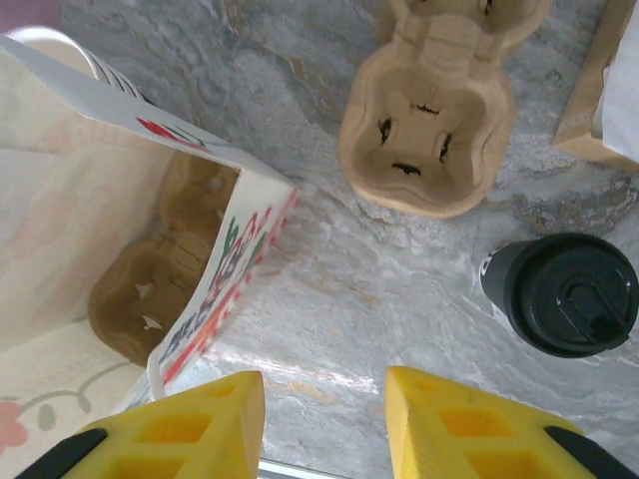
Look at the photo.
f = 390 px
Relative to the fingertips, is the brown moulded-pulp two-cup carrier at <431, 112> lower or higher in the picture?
higher
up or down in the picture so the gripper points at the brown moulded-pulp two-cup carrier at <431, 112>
up
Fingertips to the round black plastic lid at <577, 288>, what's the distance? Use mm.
roughly 237 millimetres
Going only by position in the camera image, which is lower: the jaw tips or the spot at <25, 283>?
the jaw tips
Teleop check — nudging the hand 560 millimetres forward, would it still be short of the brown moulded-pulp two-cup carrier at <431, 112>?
no
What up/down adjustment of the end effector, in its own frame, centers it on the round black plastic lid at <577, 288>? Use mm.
down 68 millimetres
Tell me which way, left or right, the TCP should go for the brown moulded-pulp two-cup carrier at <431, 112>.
right
